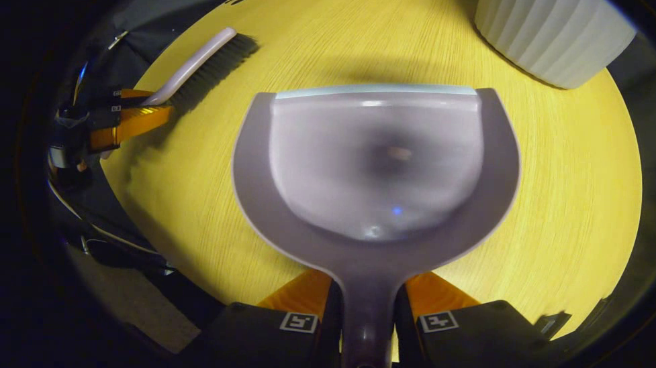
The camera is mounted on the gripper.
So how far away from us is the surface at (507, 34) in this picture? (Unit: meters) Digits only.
0.12
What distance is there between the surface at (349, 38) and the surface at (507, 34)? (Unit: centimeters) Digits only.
22
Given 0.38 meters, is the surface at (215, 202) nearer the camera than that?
Yes.
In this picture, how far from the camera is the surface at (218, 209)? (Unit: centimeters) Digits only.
22
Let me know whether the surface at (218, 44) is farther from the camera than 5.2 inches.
Yes.
